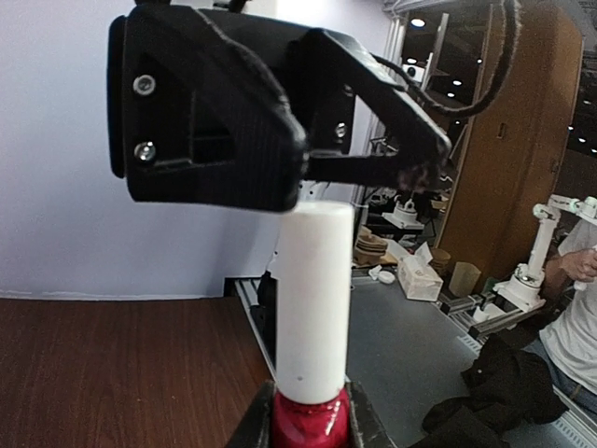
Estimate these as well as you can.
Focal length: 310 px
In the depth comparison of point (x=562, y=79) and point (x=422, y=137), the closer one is point (x=422, y=137).
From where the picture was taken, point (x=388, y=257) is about 1.005 metres away.
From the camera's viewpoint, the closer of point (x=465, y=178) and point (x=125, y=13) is point (x=125, y=13).
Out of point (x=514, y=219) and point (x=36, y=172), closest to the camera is point (x=36, y=172).
